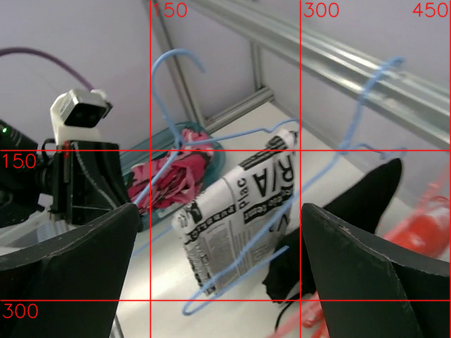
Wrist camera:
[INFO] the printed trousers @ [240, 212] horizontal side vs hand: right
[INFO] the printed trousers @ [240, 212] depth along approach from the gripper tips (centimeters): 14.8
